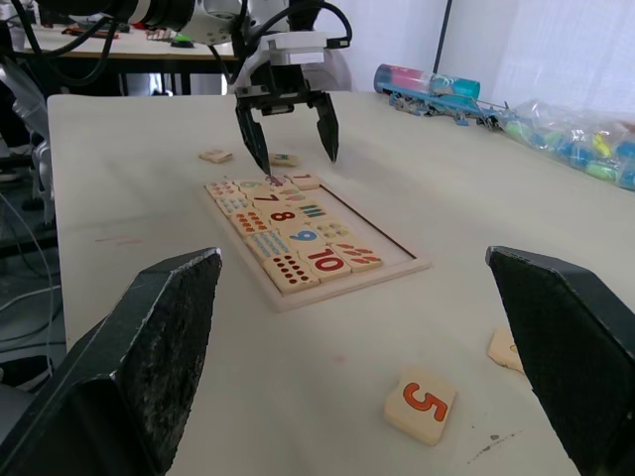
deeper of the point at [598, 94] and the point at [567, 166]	the point at [598, 94]
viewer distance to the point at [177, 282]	7.5 centimeters
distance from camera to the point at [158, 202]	35.2 centimeters
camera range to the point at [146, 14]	34.8 centimeters
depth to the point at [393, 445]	16.9 centimeters
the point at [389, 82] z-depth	99.1 centimeters
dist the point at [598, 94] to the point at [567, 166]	40.4 centimeters
